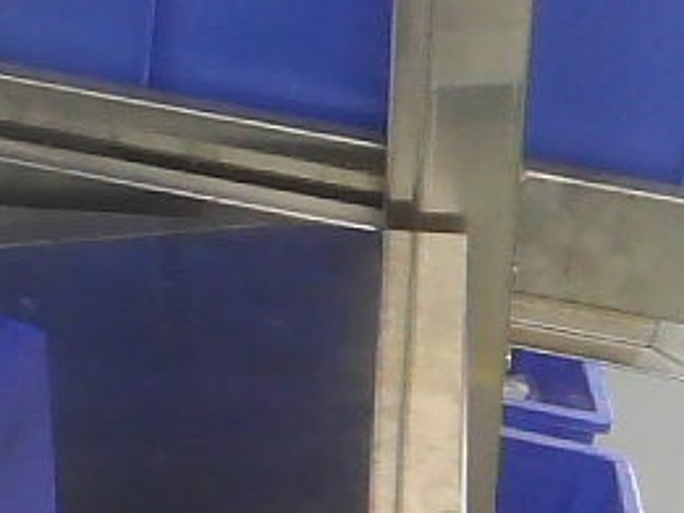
(1) How much distance separates the camera from the spot at (145, 140)? A rough figure will do.
Solution: 663 mm.
(2) I need to know which is nearer the camera, the spot at (328, 380) or the spot at (606, 302).
Solution: The spot at (328, 380).
(3) Is the spot at (577, 22) out past 1000 mm from the camera? Yes or no?
Solution: No.
(4) Judge whether the spot at (53, 153) lies more than 370 mm away from the camera. Yes or no?
Solution: Yes.
